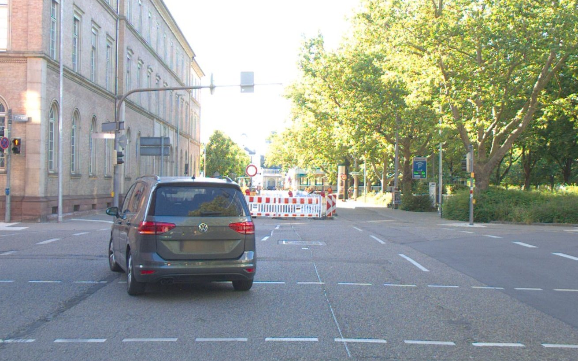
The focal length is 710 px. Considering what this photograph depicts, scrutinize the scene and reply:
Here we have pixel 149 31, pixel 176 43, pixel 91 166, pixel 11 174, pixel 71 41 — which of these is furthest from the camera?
pixel 176 43

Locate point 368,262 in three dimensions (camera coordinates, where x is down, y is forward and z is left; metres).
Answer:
(1.55, 14.18, -1.59)

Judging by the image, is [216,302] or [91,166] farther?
[91,166]

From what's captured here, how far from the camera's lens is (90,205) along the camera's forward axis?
110 feet

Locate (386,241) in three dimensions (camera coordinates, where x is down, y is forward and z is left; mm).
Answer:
(1609, 19535, -2681)

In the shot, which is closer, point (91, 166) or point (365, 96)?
point (91, 166)

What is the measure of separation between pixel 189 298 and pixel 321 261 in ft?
15.9

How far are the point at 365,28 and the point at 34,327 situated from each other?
29.8 m

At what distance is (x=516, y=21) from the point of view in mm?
27512

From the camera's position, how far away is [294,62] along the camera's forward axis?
53255 mm

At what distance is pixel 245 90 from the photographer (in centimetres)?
3038

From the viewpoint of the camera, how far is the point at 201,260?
9.20 m

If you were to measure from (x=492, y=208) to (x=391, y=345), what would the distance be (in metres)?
27.7

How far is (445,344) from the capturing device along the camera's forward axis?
6.88 meters

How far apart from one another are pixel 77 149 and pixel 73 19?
545 cm

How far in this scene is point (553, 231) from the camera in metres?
25.7

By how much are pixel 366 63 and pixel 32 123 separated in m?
27.0

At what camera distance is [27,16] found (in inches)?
1048

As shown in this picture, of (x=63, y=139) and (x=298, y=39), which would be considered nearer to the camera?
(x=63, y=139)

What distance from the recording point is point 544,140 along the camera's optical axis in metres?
50.2

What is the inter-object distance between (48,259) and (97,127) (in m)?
21.5

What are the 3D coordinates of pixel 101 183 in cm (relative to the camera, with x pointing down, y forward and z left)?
(14, 3586, 944)

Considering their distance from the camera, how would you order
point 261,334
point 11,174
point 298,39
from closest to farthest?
point 261,334
point 11,174
point 298,39
